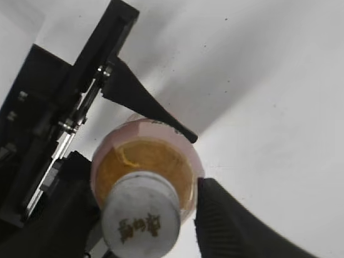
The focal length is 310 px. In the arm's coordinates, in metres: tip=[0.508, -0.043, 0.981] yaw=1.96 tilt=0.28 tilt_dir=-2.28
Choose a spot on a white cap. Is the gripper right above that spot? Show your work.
White cap: at (140, 215)
Going straight down, the gripper lands at: (142, 202)
Gap right in the picture ≈ 0.001 m
Gap up in the picture ≈ 0.003 m
Picture right, in the arm's axes = (cos(yaw), sin(yaw)) = (cos(1.96), sin(1.96)) = (-0.379, 0.925)
Picture up, in the arm's axes = (-sin(yaw), cos(yaw)) = (-0.925, -0.379)
Move = gap right · picture right + gap up · picture up = 0.001 · (-0.379, 0.925) + 0.003 · (-0.925, -0.379) = (-0.003, 0.000) m
Target = tip + move = (0.508, -0.043) + (-0.003, 0.000) = (0.505, -0.043) m
Distance to move = √((-0.003)² + 0.000²) = 0.003 m
Lined up (within 0.02 m)? 0.003 < 0.02, so yes
